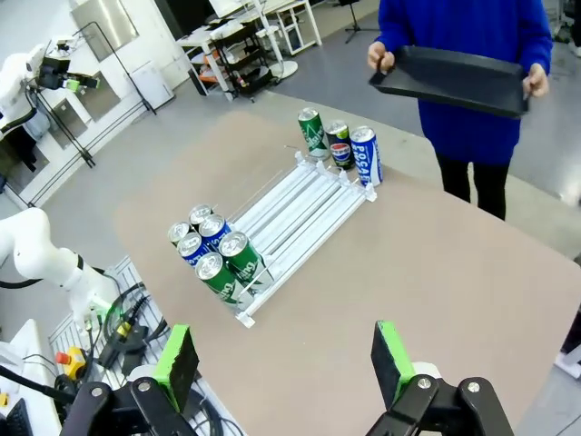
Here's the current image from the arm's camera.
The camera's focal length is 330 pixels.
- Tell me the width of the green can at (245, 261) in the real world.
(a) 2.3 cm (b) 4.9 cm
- (b) 4.9 cm
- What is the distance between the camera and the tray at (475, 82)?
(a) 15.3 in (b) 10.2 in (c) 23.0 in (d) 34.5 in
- (c) 23.0 in
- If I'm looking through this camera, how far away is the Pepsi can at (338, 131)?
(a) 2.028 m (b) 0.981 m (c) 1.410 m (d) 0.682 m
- (d) 0.682 m
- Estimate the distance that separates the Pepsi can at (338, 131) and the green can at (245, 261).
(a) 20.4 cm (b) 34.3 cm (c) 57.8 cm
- (b) 34.3 cm
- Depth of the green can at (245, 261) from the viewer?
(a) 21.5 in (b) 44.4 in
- (a) 21.5 in
